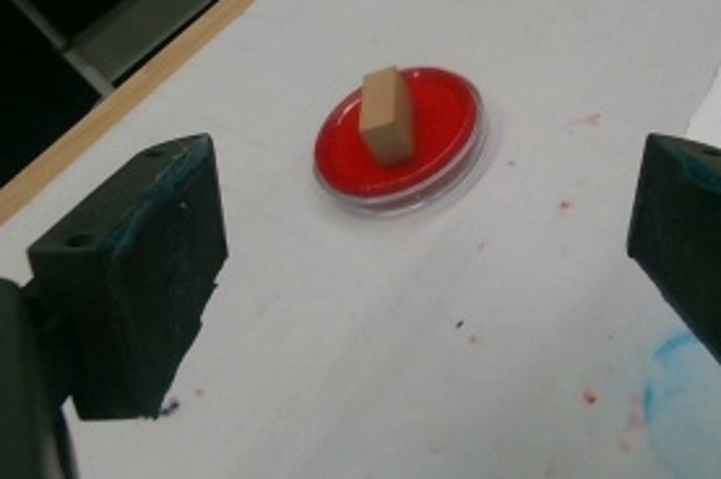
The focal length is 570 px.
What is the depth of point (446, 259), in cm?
21.3
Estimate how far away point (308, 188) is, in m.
0.268
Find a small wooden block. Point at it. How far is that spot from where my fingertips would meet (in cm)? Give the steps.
Where the fingertips would meet: at (423, 181), depth ≈ 10.8 cm
Small wooden block: at (383, 95), depth ≈ 22.9 cm
Ahead = object depth - fingertip depth = 22.9 - 10.8 = 12.1 cm
Right of the fingertips ≈ -1.1 cm
Down from the fingertips ≈ -4.0 cm
Total distance = sqrt(ahead^2 + right^2 + down^2) = sqrt(12.1^2 + (-1.1)^2 + (-4.0)^2) = 12.8 cm
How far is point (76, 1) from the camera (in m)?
1.446
